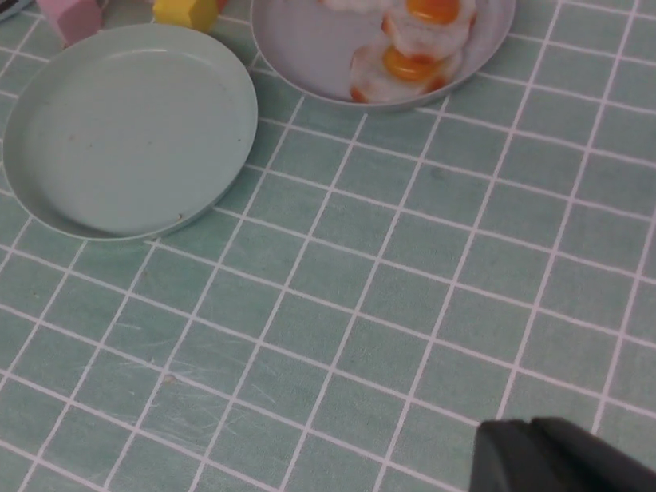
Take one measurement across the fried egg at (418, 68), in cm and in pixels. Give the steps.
True size ≈ 7.5 cm
Opposite edges: (349, 68), (458, 68)
Size in pixels = 458 − 349 = 109 px
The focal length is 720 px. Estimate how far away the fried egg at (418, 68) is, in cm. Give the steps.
Distance = focal length × true size ÷ size in pixels = 720 × 7.5 ÷ 109 = 49.5 cm
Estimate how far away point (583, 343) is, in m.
0.422
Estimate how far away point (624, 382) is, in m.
0.408
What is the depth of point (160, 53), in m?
0.566
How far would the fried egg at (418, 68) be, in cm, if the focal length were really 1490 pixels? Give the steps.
Distance = focal length × true size ÷ size in pixels = 1490 × 7.5 ÷ 109 = 102.5 cm
